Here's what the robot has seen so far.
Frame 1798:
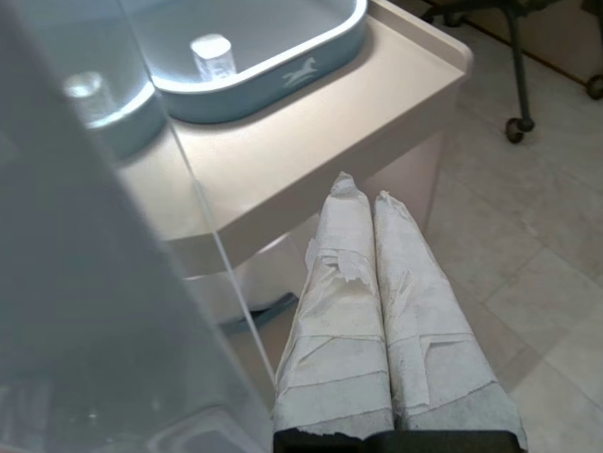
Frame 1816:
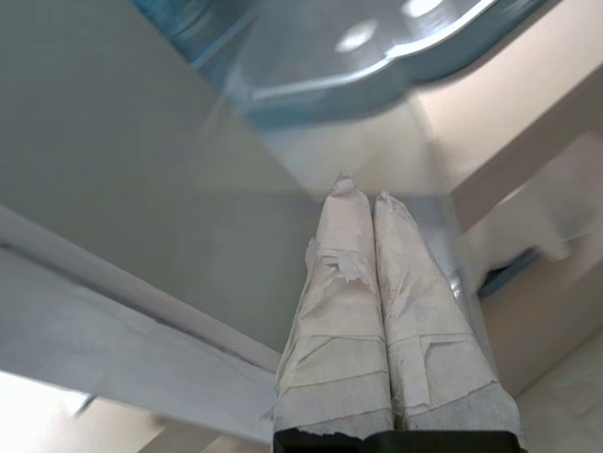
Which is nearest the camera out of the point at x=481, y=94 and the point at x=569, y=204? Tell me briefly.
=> The closer one is the point at x=481, y=94.
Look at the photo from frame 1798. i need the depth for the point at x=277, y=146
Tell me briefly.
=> It's 59.7cm away.
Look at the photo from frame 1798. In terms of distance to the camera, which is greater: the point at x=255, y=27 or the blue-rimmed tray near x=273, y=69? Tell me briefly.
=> The point at x=255, y=27 lies farther out.
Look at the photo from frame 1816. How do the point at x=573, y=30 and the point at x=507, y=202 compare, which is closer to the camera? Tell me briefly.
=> It looks like the point at x=573, y=30 is nearer.
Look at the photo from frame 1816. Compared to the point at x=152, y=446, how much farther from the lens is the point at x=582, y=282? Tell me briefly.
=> 31.7cm more distance.
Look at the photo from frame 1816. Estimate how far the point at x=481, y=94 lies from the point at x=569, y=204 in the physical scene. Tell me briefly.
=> About 40.1cm apart.
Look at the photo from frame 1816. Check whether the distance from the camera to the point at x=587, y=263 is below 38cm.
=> no
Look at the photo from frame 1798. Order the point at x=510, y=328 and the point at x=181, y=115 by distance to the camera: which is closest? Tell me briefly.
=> The point at x=181, y=115 is closest.
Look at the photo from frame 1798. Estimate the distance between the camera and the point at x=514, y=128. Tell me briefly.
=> 177.6cm or so.
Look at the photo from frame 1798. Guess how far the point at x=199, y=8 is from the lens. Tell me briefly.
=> About 77.5cm.
